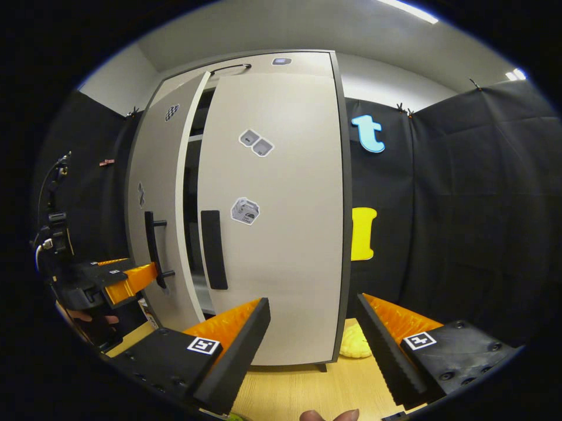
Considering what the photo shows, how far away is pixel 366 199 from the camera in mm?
923

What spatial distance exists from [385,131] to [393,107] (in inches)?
12.03

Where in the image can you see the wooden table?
(294, 386)

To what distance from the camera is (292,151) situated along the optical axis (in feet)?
0.973

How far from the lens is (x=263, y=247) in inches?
11.52

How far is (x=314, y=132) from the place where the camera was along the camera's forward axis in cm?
29.9

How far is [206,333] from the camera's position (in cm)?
8.1

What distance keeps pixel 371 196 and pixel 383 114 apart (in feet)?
2.140

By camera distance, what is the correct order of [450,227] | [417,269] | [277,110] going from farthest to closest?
[417,269]
[450,227]
[277,110]

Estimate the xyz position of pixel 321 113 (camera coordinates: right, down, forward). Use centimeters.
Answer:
(6.8, -20.6, 30.0)

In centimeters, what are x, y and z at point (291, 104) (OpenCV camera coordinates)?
(1.3, -22.2, 29.7)

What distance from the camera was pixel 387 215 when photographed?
3.055ft

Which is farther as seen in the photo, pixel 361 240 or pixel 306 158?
pixel 361 240

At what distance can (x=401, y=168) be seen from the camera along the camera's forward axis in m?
0.934

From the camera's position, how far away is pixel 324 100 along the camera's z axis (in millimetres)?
300

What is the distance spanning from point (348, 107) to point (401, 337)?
1.215 m

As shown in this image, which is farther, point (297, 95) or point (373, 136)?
point (373, 136)

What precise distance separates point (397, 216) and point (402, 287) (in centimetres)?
55.7
